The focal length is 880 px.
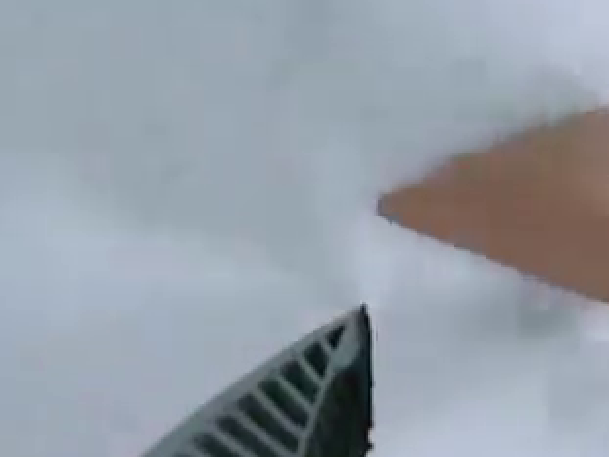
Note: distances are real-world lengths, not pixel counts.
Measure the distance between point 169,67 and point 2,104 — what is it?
0.024 meters

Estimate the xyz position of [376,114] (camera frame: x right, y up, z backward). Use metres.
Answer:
(0.010, 0.016, -0.123)

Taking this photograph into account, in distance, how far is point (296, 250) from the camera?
133mm

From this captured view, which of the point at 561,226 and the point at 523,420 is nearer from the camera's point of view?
the point at 561,226

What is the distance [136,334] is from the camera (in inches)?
5.63

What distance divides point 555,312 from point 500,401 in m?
0.018

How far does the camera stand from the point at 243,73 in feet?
0.403

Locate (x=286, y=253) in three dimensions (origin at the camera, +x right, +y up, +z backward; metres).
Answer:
(-0.003, -0.004, -0.134)

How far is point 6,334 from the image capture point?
0.146m

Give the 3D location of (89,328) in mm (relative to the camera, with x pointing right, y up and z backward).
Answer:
(-33, -15, -144)

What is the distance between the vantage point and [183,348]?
0.143 m

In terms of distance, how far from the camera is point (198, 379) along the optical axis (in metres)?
0.145

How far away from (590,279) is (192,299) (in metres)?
0.060

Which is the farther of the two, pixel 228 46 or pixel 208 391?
pixel 208 391

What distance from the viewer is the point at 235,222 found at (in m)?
0.133

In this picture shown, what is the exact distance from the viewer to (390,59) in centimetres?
11.9

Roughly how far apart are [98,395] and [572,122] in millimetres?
86

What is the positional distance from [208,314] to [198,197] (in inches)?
0.78

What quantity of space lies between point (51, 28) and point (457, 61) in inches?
2.16

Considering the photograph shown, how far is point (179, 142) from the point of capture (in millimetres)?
128
